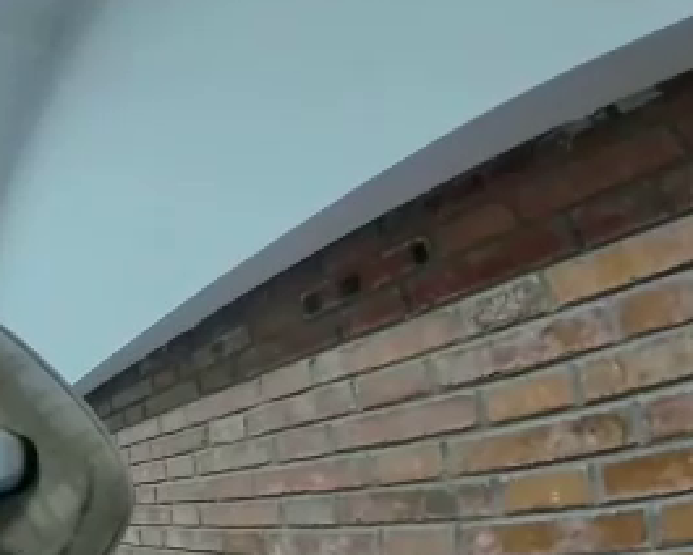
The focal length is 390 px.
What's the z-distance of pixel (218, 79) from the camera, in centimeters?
73.9 cm
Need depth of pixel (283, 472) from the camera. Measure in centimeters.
64.8 cm
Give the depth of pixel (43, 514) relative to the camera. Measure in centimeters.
9.6 cm
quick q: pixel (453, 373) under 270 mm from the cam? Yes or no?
no
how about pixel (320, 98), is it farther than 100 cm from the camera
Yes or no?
no
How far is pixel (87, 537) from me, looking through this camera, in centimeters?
10.2 cm
